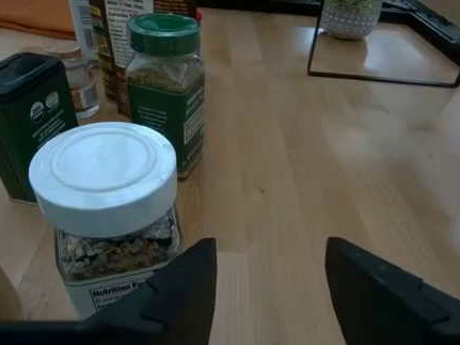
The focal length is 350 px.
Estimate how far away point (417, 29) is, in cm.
62.7
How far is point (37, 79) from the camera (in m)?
0.206
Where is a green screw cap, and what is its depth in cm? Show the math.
Location: (163, 32)
Endpoints: (129, 34), (199, 34)
Size in pixels = 199 - 129 = 70 px
Actual size ≈ 4.2 cm
Depth = focal length · actual size / size in pixels = 350 · 4.2 / 70 = 21.0 cm
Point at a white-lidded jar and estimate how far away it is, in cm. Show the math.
Location: (104, 166)
Endpoints: (55, 231), (176, 191)
Size in pixels = √((176 - 55)² + (231 - 191)²) = 127 px
Actual size ≈ 3.8 cm
Depth = focal length · actual size / size in pixels = 350 · 3.8 / 127 = 10.5 cm
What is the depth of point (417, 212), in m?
0.267
